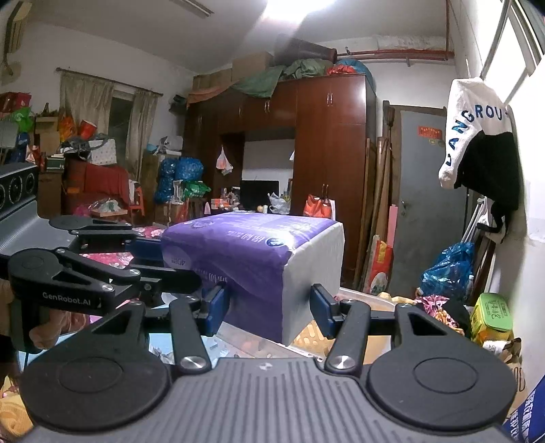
When point 341,362 and point 409,145 are compared by distance to the camera, the closer is point 341,362.
Point 153,100 lies at roughly 341 centimetres from the camera.
Of point 86,311 and point 437,84, the one farther from the camera is point 437,84.
From the lens, point 365,237 is about 247 centimetres away.
Point 437,84 and point 365,132 sit about 129 centimetres from each other.
Measured in 3D, the distance from point 341,362 to point 86,311 is 14 centimetres.
The depth of point 365,132 is 223 centimetres.
